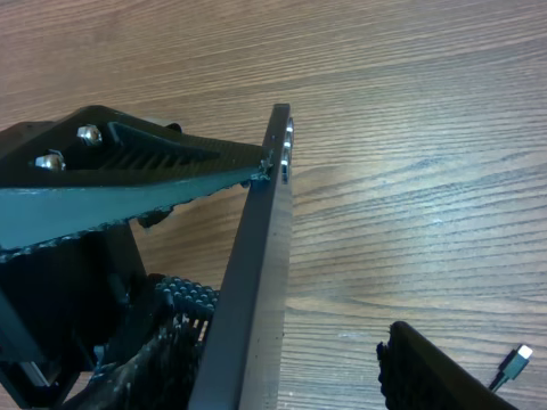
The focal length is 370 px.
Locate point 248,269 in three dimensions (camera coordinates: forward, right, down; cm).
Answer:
(8.1, -0.5, 1.4)

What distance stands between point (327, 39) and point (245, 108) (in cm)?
10.6

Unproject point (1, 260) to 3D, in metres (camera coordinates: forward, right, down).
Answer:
(0.109, -0.077, 0.016)

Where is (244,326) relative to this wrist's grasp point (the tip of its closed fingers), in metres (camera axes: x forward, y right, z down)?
(-0.026, -0.011, -0.012)

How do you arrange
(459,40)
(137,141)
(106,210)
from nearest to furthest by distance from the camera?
1. (106,210)
2. (137,141)
3. (459,40)

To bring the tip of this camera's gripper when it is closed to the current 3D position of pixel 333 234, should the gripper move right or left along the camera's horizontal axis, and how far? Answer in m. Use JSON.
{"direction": "right", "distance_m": 0.049}

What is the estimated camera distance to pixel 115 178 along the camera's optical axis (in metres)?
0.11

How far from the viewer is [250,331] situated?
68mm

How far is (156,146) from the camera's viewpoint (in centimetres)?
13.3

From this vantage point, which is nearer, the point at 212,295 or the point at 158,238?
the point at 212,295

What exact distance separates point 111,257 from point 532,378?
31.4 centimetres

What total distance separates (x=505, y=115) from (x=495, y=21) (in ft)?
0.29

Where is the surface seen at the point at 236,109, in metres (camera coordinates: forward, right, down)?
(0.381, -0.037, -0.097)

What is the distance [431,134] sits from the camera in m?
0.32

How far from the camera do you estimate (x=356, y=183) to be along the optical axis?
0.34 metres

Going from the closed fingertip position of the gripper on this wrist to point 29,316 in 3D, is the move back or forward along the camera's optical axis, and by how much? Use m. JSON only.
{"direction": "forward", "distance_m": 0.027}

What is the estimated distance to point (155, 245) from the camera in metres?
0.39

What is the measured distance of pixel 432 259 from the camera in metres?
0.31

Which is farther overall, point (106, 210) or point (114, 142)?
point (114, 142)

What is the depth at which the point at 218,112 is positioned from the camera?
387 mm

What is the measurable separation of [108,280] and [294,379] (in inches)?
8.66

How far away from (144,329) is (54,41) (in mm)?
451

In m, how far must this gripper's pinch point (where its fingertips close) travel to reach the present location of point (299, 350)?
0.26

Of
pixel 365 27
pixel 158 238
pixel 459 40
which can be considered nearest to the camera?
pixel 459 40

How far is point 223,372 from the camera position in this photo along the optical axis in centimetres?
6.2

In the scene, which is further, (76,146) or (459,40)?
(459,40)

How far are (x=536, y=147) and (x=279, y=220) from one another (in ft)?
0.92
